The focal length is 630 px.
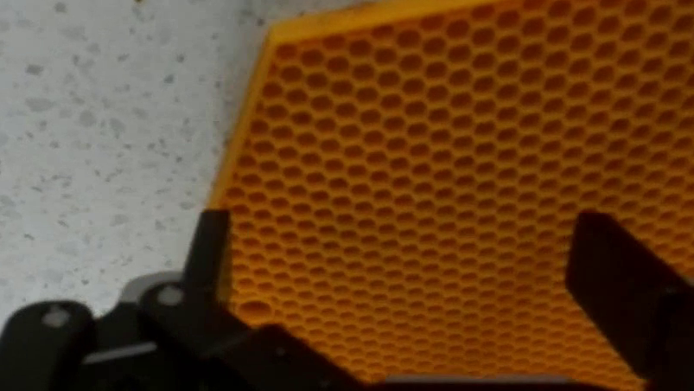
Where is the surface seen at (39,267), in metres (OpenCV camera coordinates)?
(-0.088, 0.021, 0.174)

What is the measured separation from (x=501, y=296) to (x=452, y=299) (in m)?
0.014

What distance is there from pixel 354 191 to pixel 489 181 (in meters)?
0.034

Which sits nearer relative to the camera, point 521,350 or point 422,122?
point 422,122

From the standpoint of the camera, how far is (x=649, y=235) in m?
0.183

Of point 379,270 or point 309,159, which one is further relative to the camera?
point 379,270

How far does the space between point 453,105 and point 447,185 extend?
2.3cm

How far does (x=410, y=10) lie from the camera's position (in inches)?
5.16

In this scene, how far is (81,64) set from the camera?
0.134 meters

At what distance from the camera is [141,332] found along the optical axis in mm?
110

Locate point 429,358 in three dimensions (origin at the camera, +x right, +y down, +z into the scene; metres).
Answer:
(0.026, 0.052, 0.210)

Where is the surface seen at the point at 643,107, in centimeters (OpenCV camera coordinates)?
(6.8, -2.0, 15.4)

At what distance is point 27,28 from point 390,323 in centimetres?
12.9

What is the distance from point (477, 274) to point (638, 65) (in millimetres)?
70

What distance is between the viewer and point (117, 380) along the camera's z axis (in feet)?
0.360

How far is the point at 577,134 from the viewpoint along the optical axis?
156mm

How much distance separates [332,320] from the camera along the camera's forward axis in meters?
0.192

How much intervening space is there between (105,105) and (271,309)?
78mm

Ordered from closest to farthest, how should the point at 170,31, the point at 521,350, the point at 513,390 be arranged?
the point at 513,390, the point at 170,31, the point at 521,350

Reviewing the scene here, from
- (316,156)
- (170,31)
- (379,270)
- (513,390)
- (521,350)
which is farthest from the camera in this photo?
(521,350)

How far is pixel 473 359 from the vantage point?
0.700 feet

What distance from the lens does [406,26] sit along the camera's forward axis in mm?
131

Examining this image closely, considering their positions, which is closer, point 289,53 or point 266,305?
point 289,53
